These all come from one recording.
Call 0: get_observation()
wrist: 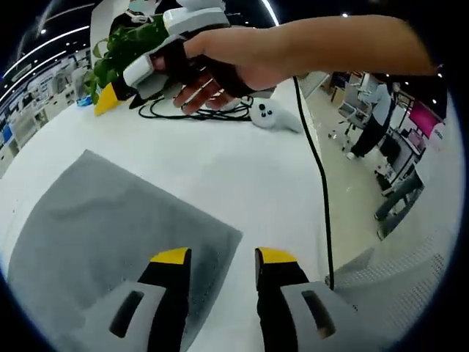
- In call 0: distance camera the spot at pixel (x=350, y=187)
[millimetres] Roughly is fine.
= 1534
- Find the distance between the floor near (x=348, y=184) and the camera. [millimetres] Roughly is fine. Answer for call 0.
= 1576
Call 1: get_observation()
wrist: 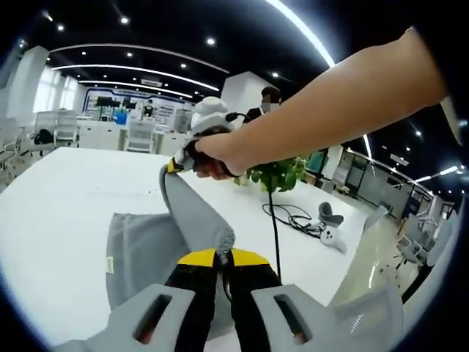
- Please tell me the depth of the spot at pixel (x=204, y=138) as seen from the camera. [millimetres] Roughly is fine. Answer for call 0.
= 278
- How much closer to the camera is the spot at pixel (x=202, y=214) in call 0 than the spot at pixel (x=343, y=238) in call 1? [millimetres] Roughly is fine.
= 366
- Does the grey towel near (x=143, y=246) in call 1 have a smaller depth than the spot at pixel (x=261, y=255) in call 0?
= no
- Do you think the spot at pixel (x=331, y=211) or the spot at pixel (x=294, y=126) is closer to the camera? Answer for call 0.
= spot at pixel (x=294, y=126)
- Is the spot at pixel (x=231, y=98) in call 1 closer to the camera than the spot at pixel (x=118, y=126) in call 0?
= no
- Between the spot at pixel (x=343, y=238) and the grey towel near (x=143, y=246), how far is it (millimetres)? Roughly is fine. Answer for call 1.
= 786
